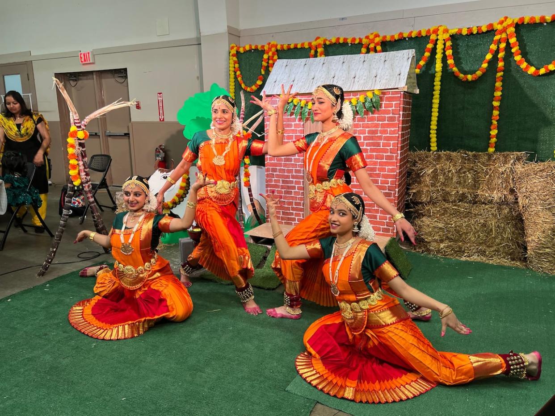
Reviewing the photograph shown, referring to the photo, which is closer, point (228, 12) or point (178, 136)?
point (228, 12)

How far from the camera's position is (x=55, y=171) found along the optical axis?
949cm

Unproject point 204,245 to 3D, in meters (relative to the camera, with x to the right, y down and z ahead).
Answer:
(-0.64, 0.33, 3.79)

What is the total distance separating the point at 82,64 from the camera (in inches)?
336

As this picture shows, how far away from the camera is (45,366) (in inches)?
112

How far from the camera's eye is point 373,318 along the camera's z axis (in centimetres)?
253

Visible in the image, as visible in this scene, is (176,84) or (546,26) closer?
(546,26)

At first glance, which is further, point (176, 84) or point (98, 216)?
point (176, 84)

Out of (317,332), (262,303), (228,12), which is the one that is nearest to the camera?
(317,332)

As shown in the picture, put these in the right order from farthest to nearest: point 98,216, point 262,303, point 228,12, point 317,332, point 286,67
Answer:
point 228,12 > point 286,67 > point 98,216 > point 262,303 > point 317,332

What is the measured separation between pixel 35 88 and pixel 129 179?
7.53 m

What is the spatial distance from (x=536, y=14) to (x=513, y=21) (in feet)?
0.99

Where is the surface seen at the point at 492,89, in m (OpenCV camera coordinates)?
(2.61, -1.44, 5.26)

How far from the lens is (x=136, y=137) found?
8.17 m

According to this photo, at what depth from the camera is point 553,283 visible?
4043mm

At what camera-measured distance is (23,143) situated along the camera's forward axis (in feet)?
19.8

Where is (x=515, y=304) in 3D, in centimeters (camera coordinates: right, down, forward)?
(200, 81, 363)

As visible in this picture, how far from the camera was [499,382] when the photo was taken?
2.56 metres

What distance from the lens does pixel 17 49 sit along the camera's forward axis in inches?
365

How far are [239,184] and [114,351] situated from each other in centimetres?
318

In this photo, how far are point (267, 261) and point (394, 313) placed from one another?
79.1 inches

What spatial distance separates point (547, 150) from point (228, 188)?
396cm

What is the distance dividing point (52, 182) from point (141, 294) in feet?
24.5
